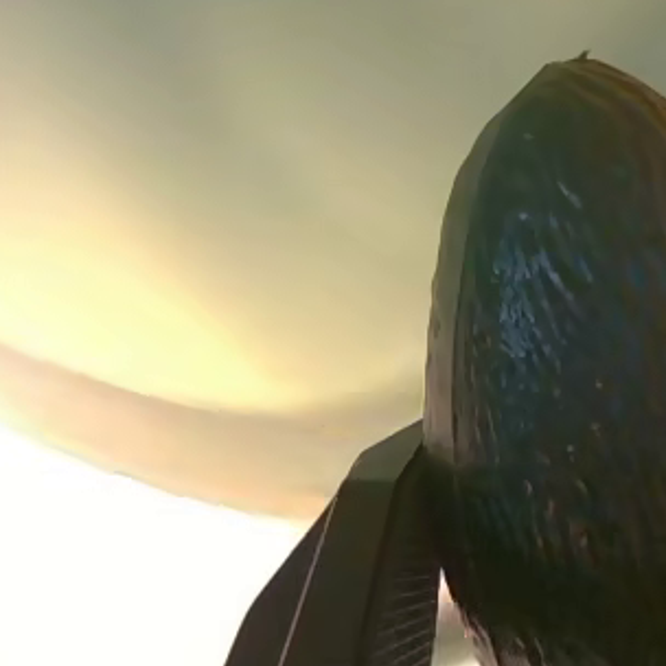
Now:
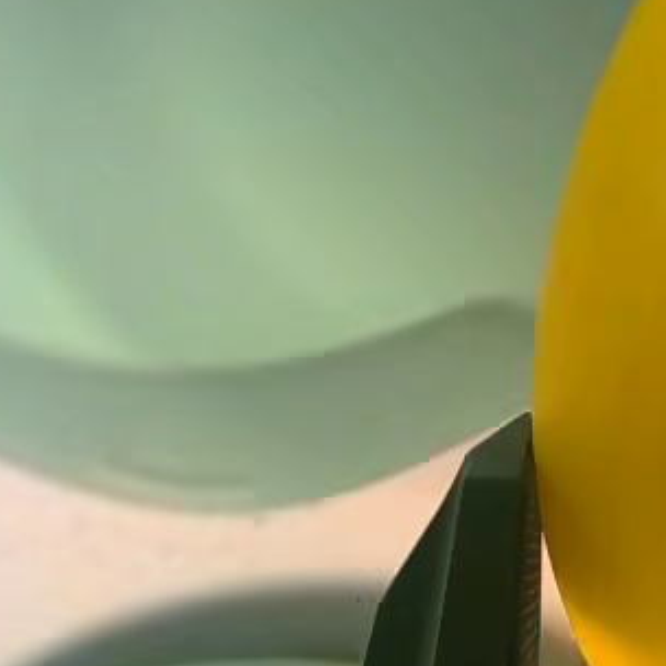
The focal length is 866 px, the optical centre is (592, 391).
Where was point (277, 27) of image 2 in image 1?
[396, 130]
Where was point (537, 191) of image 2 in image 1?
hidden
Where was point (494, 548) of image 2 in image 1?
on the gripper
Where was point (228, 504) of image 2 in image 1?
hidden
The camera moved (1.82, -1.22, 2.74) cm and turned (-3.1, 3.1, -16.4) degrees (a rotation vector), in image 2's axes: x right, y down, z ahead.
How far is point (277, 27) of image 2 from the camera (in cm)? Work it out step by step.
Match in image 1: (396, 130)
Lens distortion: small
Without the rotation = (396, 130) rotated by (3.1, -3.1, 16.4) degrees = (434, 22)
Shift in x = 434 - 277 = 157 px
Pixels from centre = 434 - 592 = -158 px
Depth = (focal length * move right - pixels from centre * move ahead) / shift = (866 * 1.82 - (-158) * 2.74) / 157 = (1576.12 - (-432.92)) / 157 = 2009.04 / 157 = 12.8 cm
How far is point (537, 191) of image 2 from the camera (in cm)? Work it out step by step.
Match in image 1: hidden, so can't triangulate
Estimated depth ~ 14.5 cm
